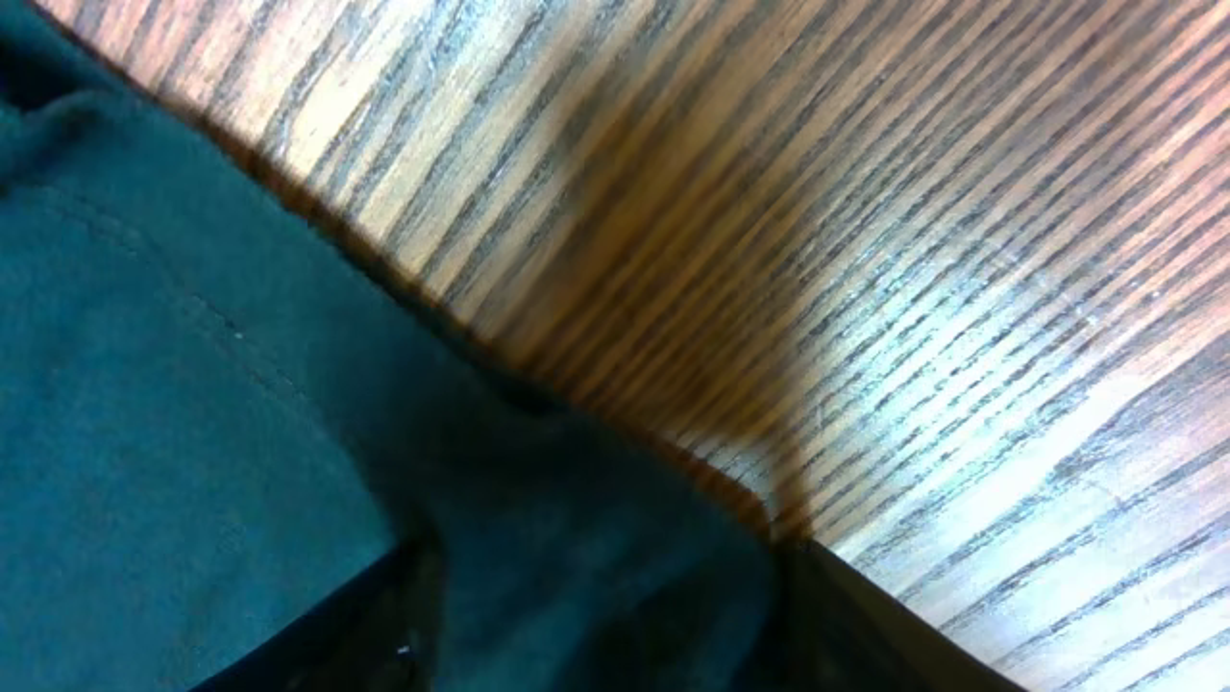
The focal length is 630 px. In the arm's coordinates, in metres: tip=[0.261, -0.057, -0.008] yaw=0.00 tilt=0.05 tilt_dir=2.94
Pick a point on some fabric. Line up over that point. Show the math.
Fabric: at (258, 433)
Spot straight below the gripper: (608, 572)
Error right in the picture ≈ -0.051 m
Error up in the picture ≈ 0.023 m
Picture right, in the arm's axes = (cos(yaw), sin(yaw)) = (cos(0.00), sin(0.00)) = (1.000, 0.000)
Picture up, in the arm's axes = (-sin(yaw), cos(yaw)) = (0.000, 1.000)
Move = error right × picture right + error up × picture up = -0.051 × (1.000, 0.000) + 0.023 × (0.000, 1.000) = (-0.051, 0.023) m
Goal = tip + move = (0.261, -0.057) + (-0.051, 0.023) = (0.210, -0.034) m
Length of the move = √((-0.051)² + 0.023²) = 0.056 m
Already lined up (within 0.02 m)? 0.056 ≥ 0.02, so no
